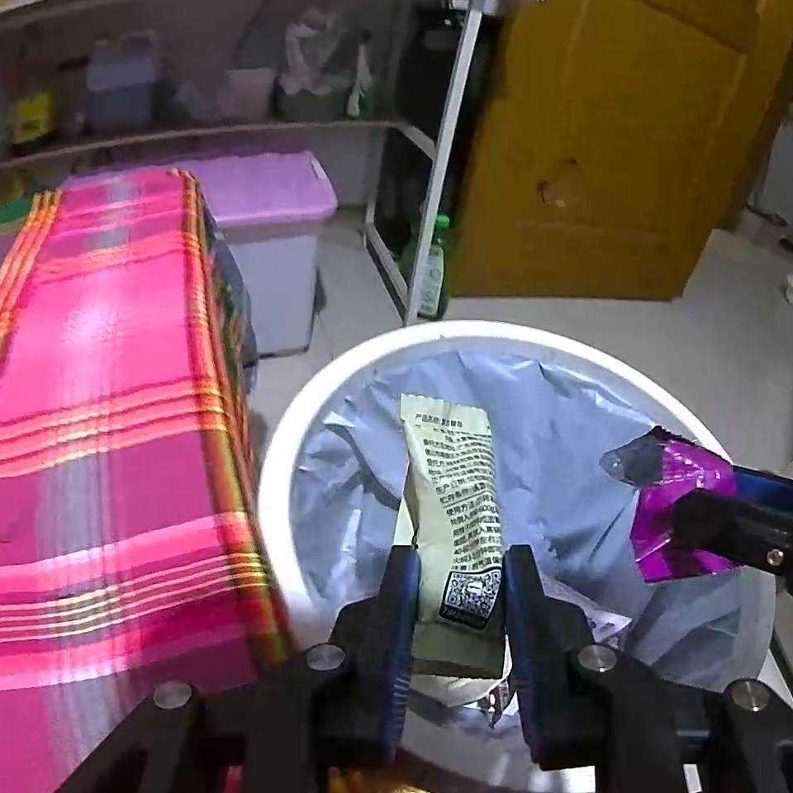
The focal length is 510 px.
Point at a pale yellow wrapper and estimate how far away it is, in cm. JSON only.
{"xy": [450, 479], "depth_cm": 13.4}
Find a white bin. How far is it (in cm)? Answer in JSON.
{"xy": [306, 429], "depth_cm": 20.8}
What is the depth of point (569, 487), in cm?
32.1
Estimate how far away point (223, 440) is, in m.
0.166
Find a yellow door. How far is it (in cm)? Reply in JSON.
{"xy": [619, 99], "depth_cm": 92.1}
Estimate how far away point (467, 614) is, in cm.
11.0
